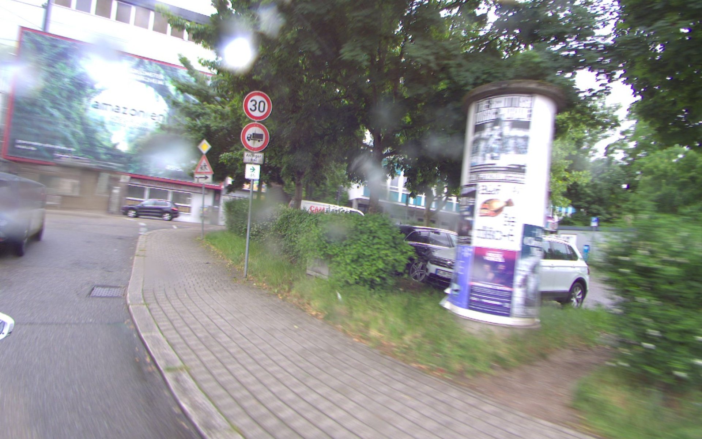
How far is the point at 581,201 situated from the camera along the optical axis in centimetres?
3740

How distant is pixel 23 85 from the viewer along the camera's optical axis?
28.0 meters

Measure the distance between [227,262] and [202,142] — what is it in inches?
380

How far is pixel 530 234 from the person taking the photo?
4780mm

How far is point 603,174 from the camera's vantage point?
111 ft

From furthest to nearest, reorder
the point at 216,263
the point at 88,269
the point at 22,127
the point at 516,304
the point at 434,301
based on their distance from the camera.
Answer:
the point at 22,127 > the point at 216,263 > the point at 88,269 > the point at 434,301 > the point at 516,304

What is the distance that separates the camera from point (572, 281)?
27.0 feet

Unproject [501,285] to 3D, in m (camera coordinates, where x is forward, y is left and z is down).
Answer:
(4.78, -1.98, 0.72)

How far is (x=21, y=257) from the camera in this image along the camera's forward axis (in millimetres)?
7266

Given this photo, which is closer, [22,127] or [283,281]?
[283,281]

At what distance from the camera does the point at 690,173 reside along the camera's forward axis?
23.2m

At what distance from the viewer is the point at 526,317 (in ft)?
15.6

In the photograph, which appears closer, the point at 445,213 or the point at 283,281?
the point at 283,281

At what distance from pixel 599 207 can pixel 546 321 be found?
33.9m

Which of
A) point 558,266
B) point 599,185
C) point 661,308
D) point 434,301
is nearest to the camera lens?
point 661,308

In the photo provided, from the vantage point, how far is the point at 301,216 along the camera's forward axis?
9.50 m

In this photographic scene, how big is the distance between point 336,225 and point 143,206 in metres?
28.9

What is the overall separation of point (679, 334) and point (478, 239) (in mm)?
2271

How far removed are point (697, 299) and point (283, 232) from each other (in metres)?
8.77

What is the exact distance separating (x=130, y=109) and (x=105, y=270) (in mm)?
28983

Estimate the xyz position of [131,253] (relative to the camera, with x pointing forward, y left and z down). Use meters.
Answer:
(9.86, 6.04, 0.63)

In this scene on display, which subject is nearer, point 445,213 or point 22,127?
point 22,127

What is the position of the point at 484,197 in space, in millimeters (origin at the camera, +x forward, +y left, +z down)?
(4935, -1801, -418)
